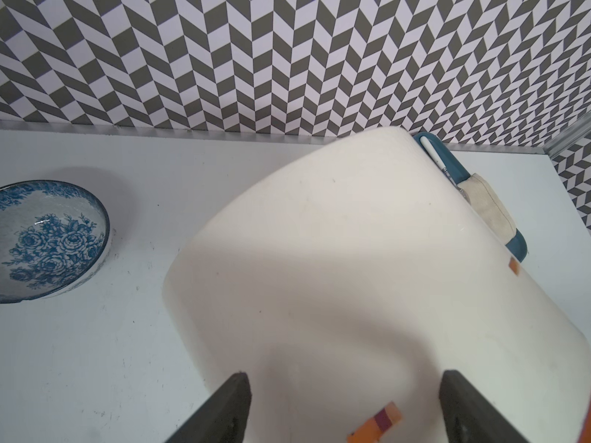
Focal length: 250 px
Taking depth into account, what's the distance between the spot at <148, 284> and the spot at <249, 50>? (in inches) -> Somewhere around 11.9 inches.
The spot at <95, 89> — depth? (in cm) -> The depth is 37.8 centimetres.
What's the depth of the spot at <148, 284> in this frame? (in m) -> Its depth is about 0.323 metres.
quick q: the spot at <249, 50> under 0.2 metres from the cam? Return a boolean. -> False
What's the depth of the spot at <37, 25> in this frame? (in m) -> It's 0.319 metres away.
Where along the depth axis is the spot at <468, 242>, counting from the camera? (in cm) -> 12.1 centimetres, roughly.
